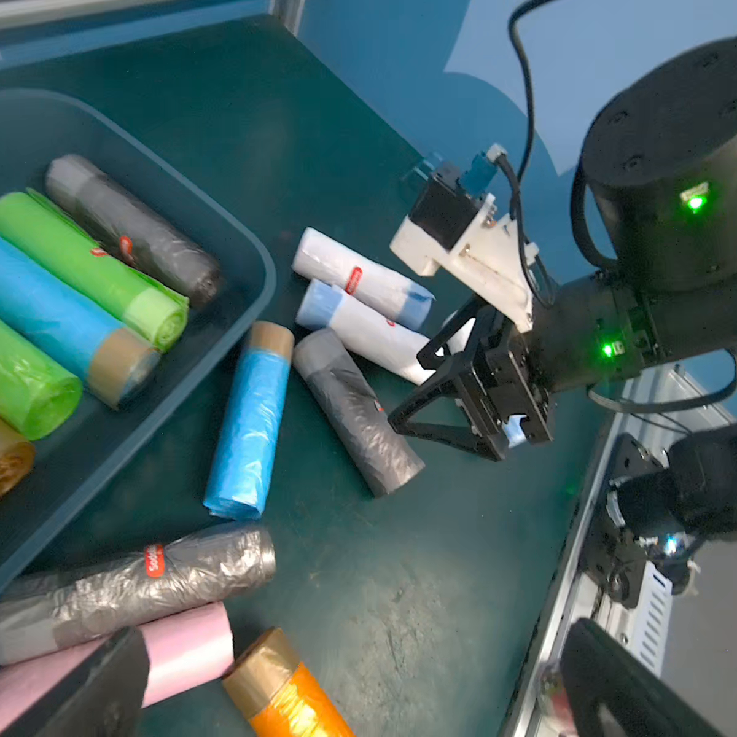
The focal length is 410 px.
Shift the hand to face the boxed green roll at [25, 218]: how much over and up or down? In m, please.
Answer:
0.237 to the left, then 0.062 up
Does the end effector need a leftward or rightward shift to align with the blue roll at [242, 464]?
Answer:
left
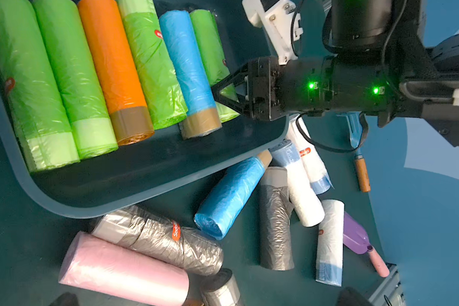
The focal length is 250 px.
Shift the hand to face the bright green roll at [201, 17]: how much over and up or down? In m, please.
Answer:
0.005 to the left, then 0.082 up
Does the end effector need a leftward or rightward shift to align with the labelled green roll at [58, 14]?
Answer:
left
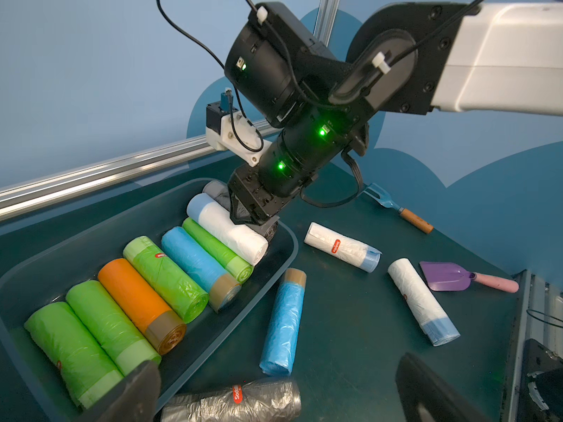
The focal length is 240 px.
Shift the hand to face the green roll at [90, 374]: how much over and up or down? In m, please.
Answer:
0.198 to the left, then 0.157 down
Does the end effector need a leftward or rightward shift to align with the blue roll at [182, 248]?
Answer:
left
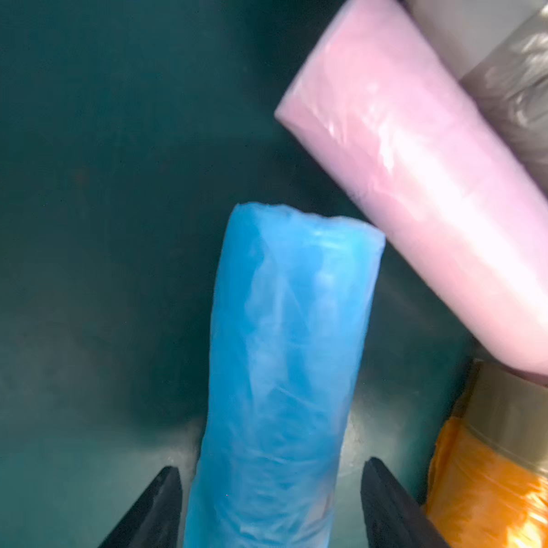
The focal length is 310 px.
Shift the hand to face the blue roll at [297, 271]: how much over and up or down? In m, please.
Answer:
0.007 to the right, then 0.059 up
